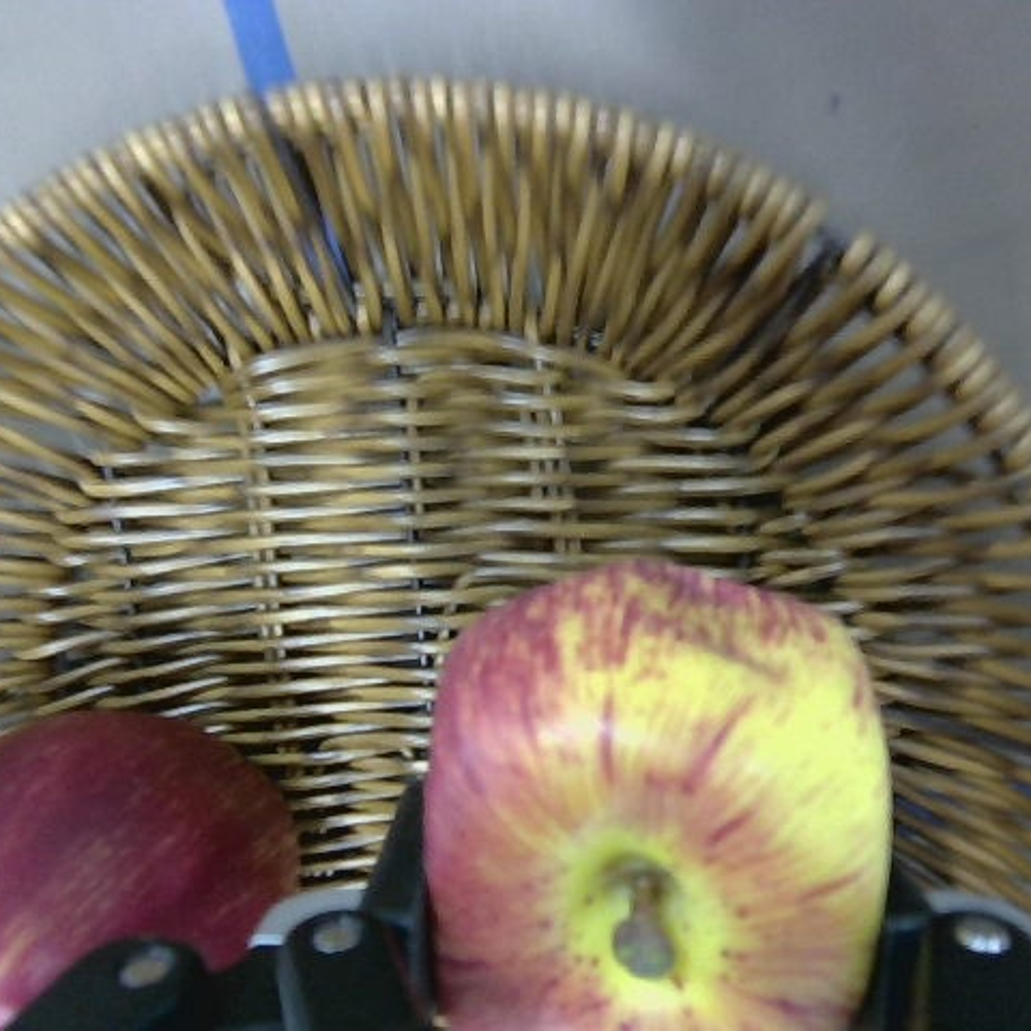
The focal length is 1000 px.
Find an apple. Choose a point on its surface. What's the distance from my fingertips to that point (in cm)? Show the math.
Where the fingertips would meet: at (610, 757), depth ≈ 15.9 cm
Apple: at (660, 785), depth ≈ 11.2 cm
Forward = object depth - fingertip depth = 11.2 - 15.9 = -4.7 cm
Right of the fingertips ≈ 0.2 cm
Down from the fingertips ≈ -0.9 cm
Distance = √(forward² + right² + down²) = √((-4.7)² + 0.2² + (-0.9)²) = 4.8 cm
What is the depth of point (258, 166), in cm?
16.4
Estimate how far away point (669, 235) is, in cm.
16.2
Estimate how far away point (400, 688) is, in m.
0.208
